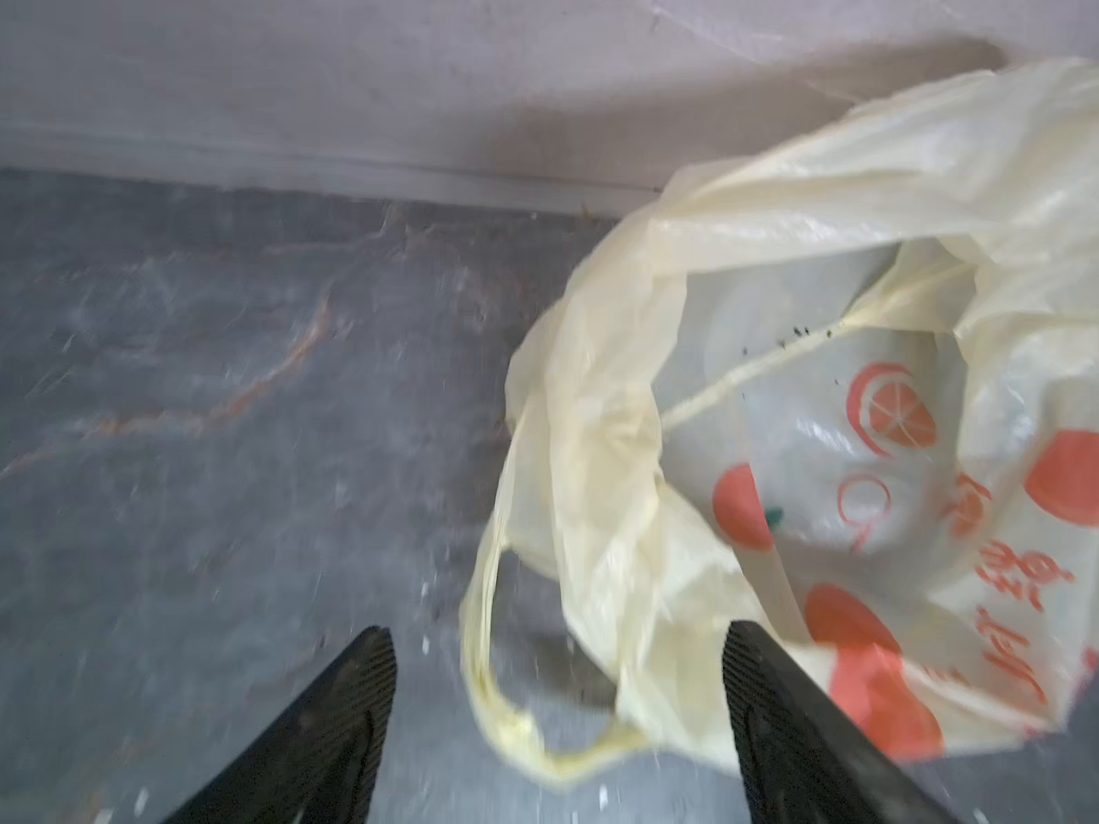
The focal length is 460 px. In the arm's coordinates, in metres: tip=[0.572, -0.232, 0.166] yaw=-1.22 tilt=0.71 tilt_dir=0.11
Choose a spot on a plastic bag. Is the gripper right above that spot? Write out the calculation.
Plastic bag: pixel (866, 382)
Spot straight below the gripper: (500, 567)
Error right in the image: about 0.232 m
Error up in the image: about 0.098 m
Image right, in the arm's axes = (cos(yaw), sin(yaw)) = (cos(-1.22), sin(-1.22)) = (0.344, -0.939)
Image up, in the arm's axes = (-sin(yaw), cos(yaw)) = (0.939, 0.344)
Move = error right * image right + error up * image up = 0.232 * (0.344, -0.939) + 0.098 * (0.939, 0.344) = (0.172, -0.184) m
Goal = tip + move = (0.572, -0.232) + (0.172, -0.184) = (0.744, -0.416) m
Length of the move = sqrt(0.172^2 + (-0.184)^2) = 0.252 m
Lined up (within 0.02 m)? 0.252 >= 0.02, so no
